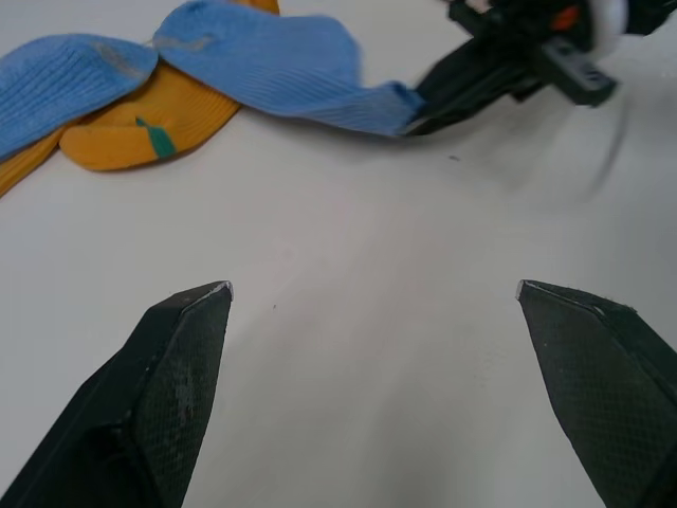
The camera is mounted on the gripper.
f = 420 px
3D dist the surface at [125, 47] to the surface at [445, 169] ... 8in
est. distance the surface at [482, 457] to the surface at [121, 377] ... 5in
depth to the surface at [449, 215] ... 9in
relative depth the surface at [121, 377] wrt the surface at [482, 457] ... -3in
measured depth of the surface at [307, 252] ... 8in
